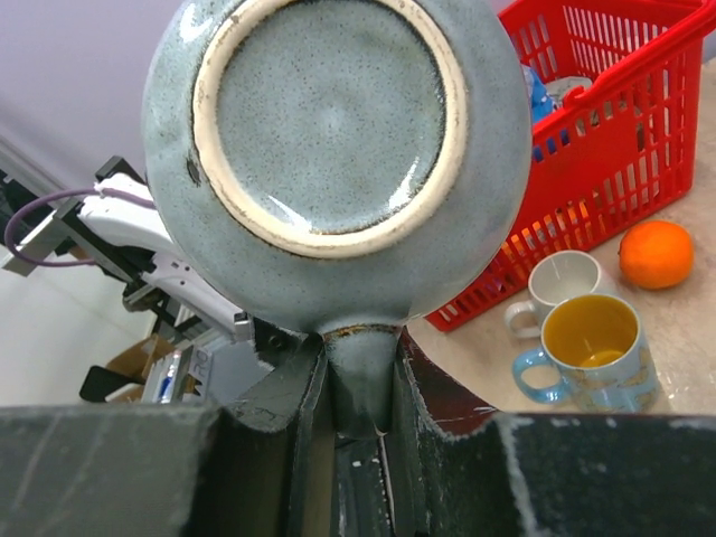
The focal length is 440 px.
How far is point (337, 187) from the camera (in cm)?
8.9
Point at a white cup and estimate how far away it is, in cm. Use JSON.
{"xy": [567, 274], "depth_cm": 51.3}
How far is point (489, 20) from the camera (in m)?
0.09
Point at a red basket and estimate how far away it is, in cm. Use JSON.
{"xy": [612, 157], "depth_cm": 49.0}
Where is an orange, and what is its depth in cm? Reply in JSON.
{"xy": [657, 246], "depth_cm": 47.0}
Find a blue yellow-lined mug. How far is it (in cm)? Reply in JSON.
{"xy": [595, 344], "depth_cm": 46.1}
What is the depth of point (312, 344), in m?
0.11
